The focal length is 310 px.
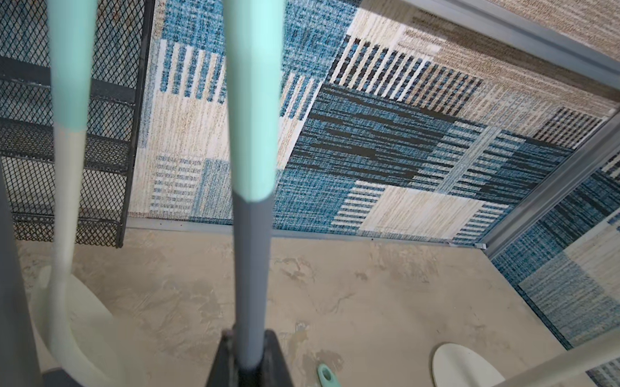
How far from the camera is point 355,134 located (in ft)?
1.647

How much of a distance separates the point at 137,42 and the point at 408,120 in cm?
40.7

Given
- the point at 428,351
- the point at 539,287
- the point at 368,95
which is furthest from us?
the point at 539,287

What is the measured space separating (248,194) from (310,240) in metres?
0.519

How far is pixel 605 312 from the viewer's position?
68.1 cm

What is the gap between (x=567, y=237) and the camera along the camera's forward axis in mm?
732

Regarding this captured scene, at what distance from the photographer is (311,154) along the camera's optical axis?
1.629 ft

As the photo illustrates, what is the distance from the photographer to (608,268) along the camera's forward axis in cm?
68.0

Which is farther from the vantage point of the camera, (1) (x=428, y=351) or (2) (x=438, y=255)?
(2) (x=438, y=255)

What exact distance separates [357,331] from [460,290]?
0.909 feet

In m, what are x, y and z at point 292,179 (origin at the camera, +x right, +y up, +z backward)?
(-0.033, 0.024, -0.517)

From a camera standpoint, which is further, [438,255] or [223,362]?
[438,255]

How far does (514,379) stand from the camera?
1.496ft

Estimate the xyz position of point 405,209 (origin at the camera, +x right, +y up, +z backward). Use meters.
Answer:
(0.180, -0.026, -0.668)

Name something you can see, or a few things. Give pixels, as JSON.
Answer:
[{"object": "cream skimmer", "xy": [67, 188]}]

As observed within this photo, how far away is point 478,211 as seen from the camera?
29.54 inches

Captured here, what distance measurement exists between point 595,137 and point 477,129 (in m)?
0.256

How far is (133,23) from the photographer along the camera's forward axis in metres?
0.270
